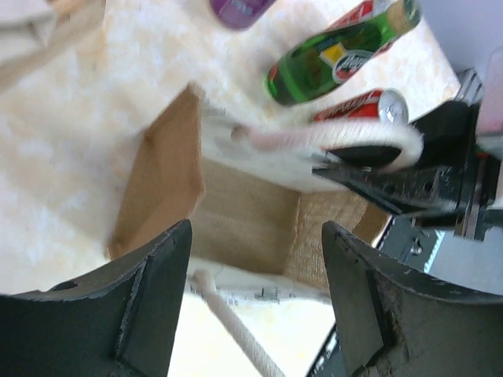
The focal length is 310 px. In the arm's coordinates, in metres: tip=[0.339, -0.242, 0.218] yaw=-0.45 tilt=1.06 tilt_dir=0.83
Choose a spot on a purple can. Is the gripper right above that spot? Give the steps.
Purple can: pixel (238, 15)
Where the gripper would land: (172, 227)
Offset right in the picture ≈ 0.057 m
Offset up in the picture ≈ 0.241 m
Picture right, in the arm's axes = (cos(yaw), sin(yaw)) = (cos(-0.45), sin(-0.45)) = (0.900, -0.435)
Picture up, in the arm's axes = (-sin(yaw), cos(yaw)) = (0.435, 0.900)
Move = offset right * picture right + offset up * picture up = 0.057 * (0.900, -0.435) + 0.241 * (0.435, 0.900) = (0.156, 0.192) m
New position = tip + move = (0.339, -0.242) + (0.156, 0.192) = (0.495, -0.050) m
Distance to move = sqrt(0.156^2 + 0.192^2) = 0.247 m
Lined up (within 0.02 m)? 0.247 >= 0.02, so no
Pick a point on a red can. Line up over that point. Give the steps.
Red can: pixel (385, 105)
Where the gripper would land: (172, 227)
Offset right in the picture ≈ 0.208 m
Offset up in the picture ≈ 0.136 m
Picture right, in the arm's axes = (cos(yaw), sin(yaw)) = (cos(-0.45), sin(-0.45)) = (0.900, -0.435)
Picture up, in the arm's axes = (-sin(yaw), cos(yaw)) = (0.435, 0.900)
Move = offset right * picture right + offset up * picture up = 0.208 * (0.900, -0.435) + 0.136 * (0.435, 0.900) = (0.246, 0.032) m
New position = tip + move = (0.339, -0.242) + (0.246, 0.032) = (0.585, -0.210) m
Distance to move = sqrt(0.246^2 + 0.032^2) = 0.248 m
Lined up to begin with (within 0.02 m)? 0.248 >= 0.02, so no
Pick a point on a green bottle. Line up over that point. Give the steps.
Green bottle: pixel (322, 63)
Where the gripper would land: (172, 227)
Offset right in the picture ≈ 0.128 m
Offset up in the picture ≈ 0.170 m
Picture right, in the arm's axes = (cos(yaw), sin(yaw)) = (cos(-0.45), sin(-0.45)) = (0.900, -0.435)
Picture up, in the arm's axes = (-sin(yaw), cos(yaw)) = (0.435, 0.900)
Move = offset right * picture right + offset up * picture up = 0.128 * (0.900, -0.435) + 0.170 * (0.435, 0.900) = (0.189, 0.097) m
New position = tip + move = (0.339, -0.242) + (0.189, 0.097) = (0.528, -0.145) m
Distance to move = sqrt(0.189^2 + 0.097^2) = 0.212 m
Lined up to begin with (within 0.02 m)? 0.212 >= 0.02, so no
